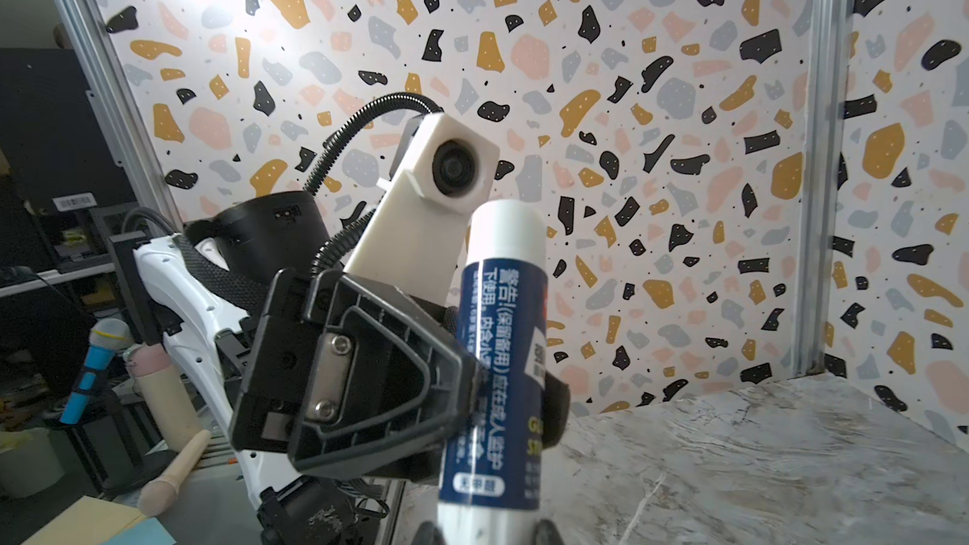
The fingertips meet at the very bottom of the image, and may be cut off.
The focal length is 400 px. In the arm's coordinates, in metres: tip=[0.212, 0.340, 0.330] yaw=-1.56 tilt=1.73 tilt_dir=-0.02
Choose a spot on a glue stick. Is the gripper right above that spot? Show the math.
Glue stick: at (489, 473)
Where the gripper would land: (482, 542)
Offset right in the picture ≈ 0.004 m
Offset up in the picture ≈ 0.000 m
Picture right, in the arm's axes = (cos(yaw), sin(yaw)) = (cos(-1.56), sin(-1.56)) = (0.011, -1.000)
Picture up, in the arm's axes = (-sin(yaw), cos(yaw)) = (1.000, 0.011)
Move = offset right · picture right + offset up · picture up = 0.004 · (0.011, -1.000) + 0.000 · (1.000, 0.011) = (0.000, -0.004) m
New position = tip + move = (0.212, 0.340) + (0.000, -0.004) = (0.212, 0.336) m
Distance to move = √(0.000² + (-0.004)²) = 0.004 m
Lined up (within 0.02 m)? 0.004 < 0.02, so yes
